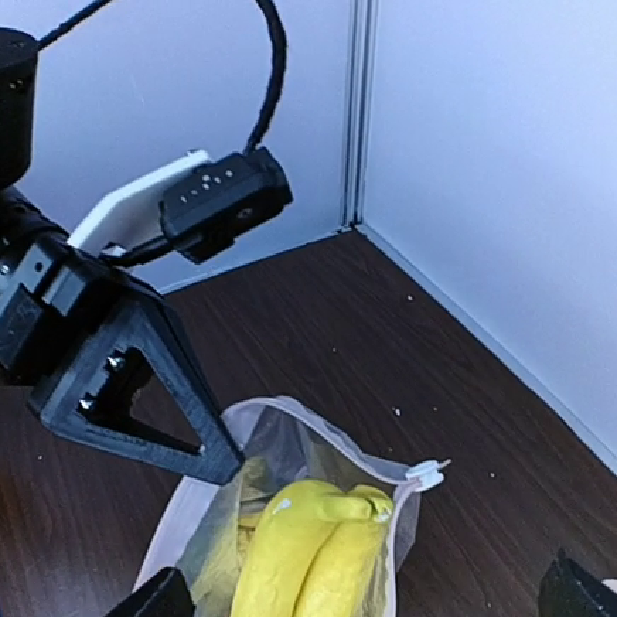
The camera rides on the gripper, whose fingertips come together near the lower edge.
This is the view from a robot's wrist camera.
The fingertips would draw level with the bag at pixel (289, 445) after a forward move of 107mm.
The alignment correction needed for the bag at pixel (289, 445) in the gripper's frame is 32mm left and 39mm down.
